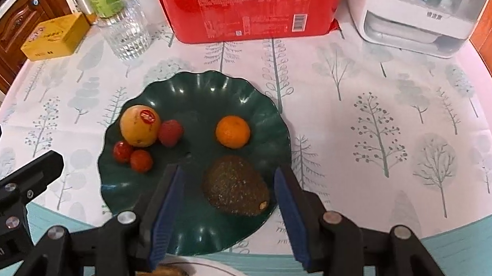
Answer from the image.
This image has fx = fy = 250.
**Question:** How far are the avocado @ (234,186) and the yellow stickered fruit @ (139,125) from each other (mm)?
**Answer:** 135

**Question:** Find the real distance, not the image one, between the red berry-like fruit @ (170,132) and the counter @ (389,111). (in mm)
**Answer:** 306

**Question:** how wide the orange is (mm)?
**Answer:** 42

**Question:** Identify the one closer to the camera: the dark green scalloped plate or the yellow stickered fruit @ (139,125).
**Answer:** yellow stickered fruit

